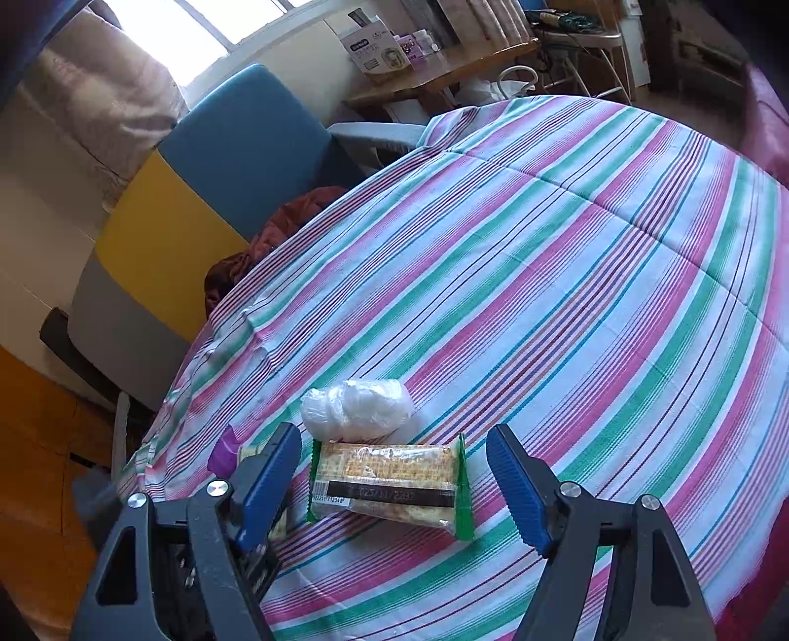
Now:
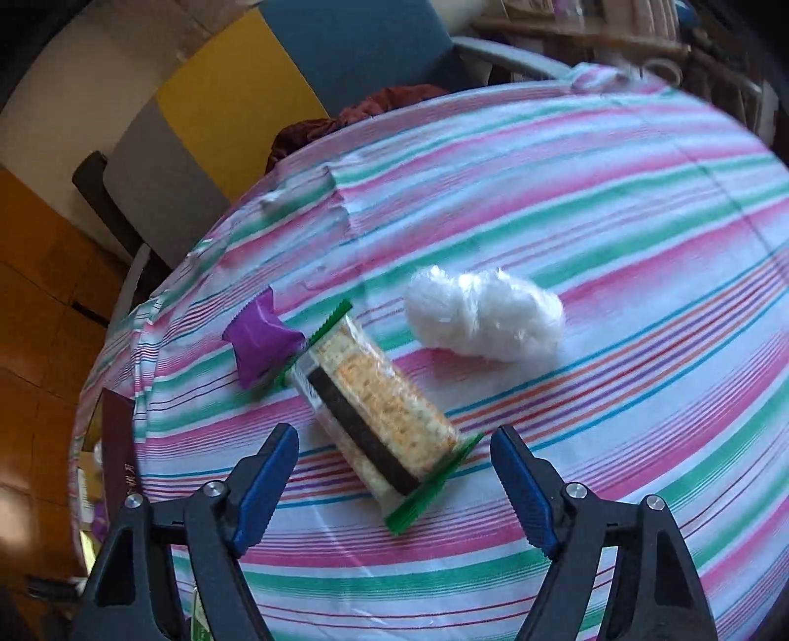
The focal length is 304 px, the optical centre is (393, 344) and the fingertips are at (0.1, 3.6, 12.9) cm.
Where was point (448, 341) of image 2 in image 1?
[335, 435]
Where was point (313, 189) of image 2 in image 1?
[240, 335]
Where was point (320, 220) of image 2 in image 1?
[251, 361]
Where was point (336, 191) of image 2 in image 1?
[255, 334]
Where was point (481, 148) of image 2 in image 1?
[348, 261]
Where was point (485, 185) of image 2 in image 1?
[353, 299]
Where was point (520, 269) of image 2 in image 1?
[384, 364]
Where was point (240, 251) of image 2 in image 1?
[202, 397]
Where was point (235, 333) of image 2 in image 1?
[213, 464]
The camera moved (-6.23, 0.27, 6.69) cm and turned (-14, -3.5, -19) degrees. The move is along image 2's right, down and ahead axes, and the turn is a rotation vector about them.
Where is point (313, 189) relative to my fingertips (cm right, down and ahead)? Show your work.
In image 1: (240, 335)
Lens distortion: too large to triangulate
Depth by eye ≈ 26.2 cm
Right of the camera ≈ -7.8 cm
Down from the camera ≈ -15.2 cm
Offset = (right, down, depth) − fingertips = (-7.8, -15.2, 26.2) − (0.1, 3.6, 12.9) = (-7.9, -18.8, 13.3) cm
Between the fingers? no
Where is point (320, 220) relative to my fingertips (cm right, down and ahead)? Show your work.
In image 1: (251, 361)
Lens distortion: too large to triangulate
Depth by eye ≈ 25.0 cm
Right of the camera ≈ -6.5 cm
Down from the camera ≈ -11.2 cm
Offset = (right, down, depth) − fingertips = (-6.5, -11.2, 25.0) − (0.1, 3.6, 12.9) = (-6.6, -14.8, 12.1) cm
Between the fingers? no
